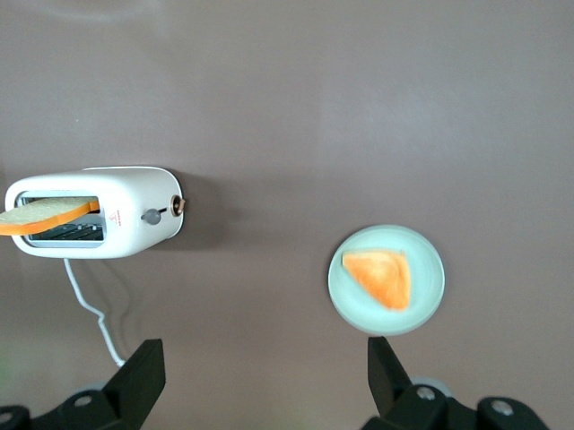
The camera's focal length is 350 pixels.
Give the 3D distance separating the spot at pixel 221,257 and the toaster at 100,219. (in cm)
22.7 centimetres.
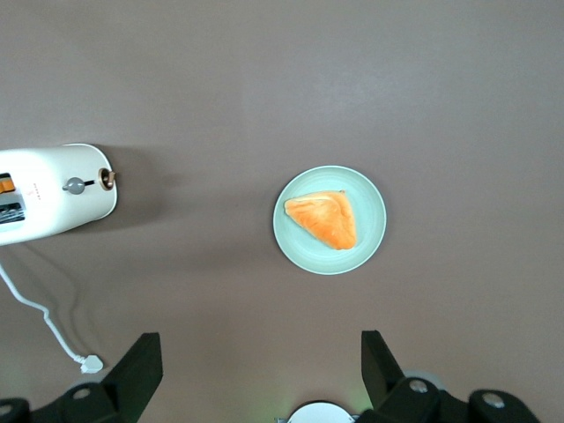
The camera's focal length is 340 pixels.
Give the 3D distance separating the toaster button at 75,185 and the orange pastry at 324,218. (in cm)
38.1 centimetres.
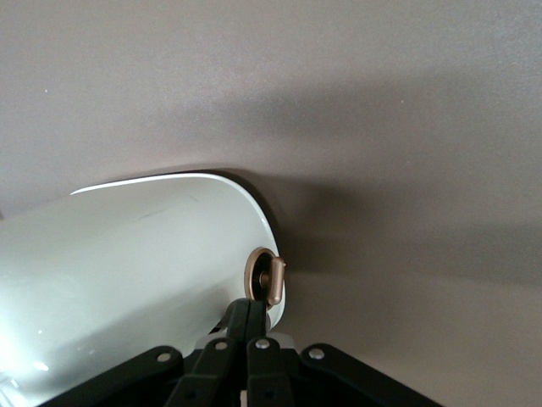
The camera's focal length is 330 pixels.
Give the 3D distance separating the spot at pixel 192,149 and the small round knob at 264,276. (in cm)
11.2 centimetres.
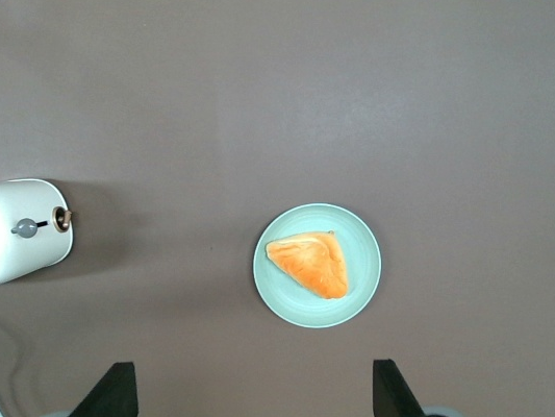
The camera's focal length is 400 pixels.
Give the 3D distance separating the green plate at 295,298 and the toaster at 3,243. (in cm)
40.4 centimetres.
